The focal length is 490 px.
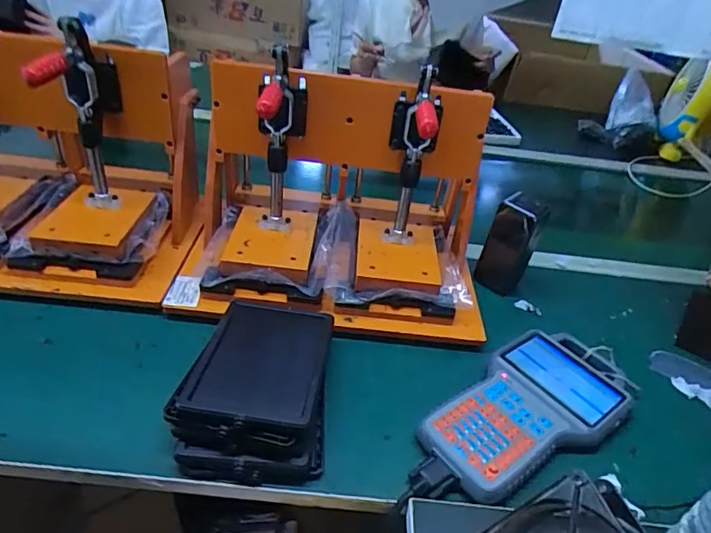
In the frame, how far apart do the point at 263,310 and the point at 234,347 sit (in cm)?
5.2

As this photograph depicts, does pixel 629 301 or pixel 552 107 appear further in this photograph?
pixel 552 107

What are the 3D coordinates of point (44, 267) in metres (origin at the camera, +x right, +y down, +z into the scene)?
(-0.361, 0.002, 0.575)

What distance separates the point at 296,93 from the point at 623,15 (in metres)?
0.392

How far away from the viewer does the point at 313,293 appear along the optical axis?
0.578 metres

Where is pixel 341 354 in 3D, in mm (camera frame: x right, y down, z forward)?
(-16, 102, 572)

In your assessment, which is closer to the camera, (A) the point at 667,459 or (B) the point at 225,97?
(A) the point at 667,459

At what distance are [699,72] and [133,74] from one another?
1.193 m

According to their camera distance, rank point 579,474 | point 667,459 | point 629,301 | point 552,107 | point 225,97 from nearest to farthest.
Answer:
point 579,474, point 667,459, point 225,97, point 629,301, point 552,107

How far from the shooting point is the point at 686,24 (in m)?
0.578

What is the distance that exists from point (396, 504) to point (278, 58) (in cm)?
46.9

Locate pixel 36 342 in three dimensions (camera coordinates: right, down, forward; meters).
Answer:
(-0.346, 0.082, 0.536)

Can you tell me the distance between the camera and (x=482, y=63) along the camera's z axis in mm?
1383

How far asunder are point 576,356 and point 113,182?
0.650m

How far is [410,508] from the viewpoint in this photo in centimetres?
42.5

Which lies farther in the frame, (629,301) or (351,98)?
(629,301)

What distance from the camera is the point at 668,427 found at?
1.782 ft

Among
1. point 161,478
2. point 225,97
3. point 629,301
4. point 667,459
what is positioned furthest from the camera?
point 629,301

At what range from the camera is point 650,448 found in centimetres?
51.6

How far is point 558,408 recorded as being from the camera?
1.662 feet

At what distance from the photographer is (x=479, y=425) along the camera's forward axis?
48.2cm

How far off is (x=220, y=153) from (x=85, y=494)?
2.364 feet

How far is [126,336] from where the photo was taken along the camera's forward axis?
0.550m
